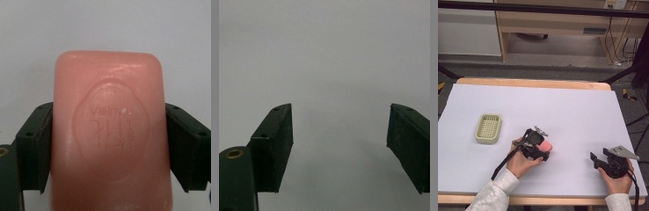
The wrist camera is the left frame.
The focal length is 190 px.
Say the depth of the point at (66, 85). Tell me briefly.
Depth: 2.9 inches.
Estimate how far from the lens the point at (145, 68) is. Answer in a sentence.
That's 3.1 inches.
How much is the distance from the pink soap @ (111, 132) to the point at (128, 13)? Tell me briefly.
Straight line: 4.7 inches.
Tell me the distance between the point at (41, 122) and the point at (48, 173). Tell me briefly.
Just about 0.8 inches.
What is the depth separation between the point at (41, 122) and the point at (171, 30), the farther of the two? Tell me briefly.
By about 3.4 inches.
The point at (103, 47) and the point at (171, 30): distance? Tell me briefly.
Roughly 2.3 inches in a straight line.
Compute the depth of the pink soap @ (111, 132) in camera coordinates. Answer in a sentence.
It's 2.9 inches away.
